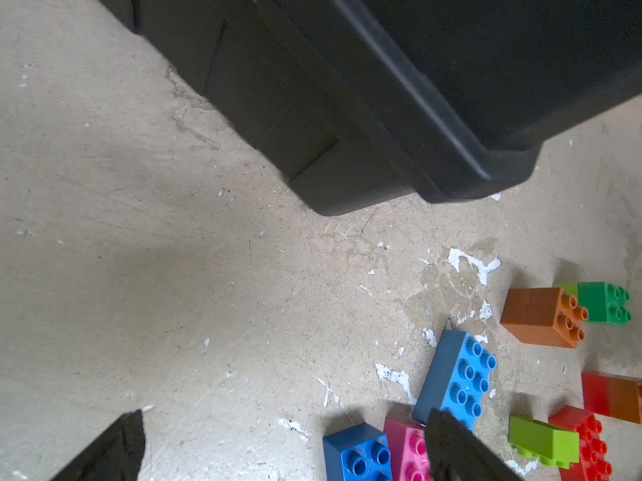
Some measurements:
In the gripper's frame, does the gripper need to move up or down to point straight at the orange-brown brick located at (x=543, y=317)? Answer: You'd move down.
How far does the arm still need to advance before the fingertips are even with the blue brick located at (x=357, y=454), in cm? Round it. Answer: 5 centimetres.
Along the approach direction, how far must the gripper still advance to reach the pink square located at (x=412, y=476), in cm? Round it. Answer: 5 centimetres in the pointing direction.
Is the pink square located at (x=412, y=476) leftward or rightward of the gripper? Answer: Going by the photo, right.
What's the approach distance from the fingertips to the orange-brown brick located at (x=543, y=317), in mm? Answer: Something like 129 millimetres.
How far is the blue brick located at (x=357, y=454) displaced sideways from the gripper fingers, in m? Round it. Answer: Looks like 0.04 metres to the right.
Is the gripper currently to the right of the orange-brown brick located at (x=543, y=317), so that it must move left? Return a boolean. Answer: False
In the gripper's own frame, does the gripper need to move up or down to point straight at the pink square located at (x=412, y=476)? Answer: Move the gripper down.
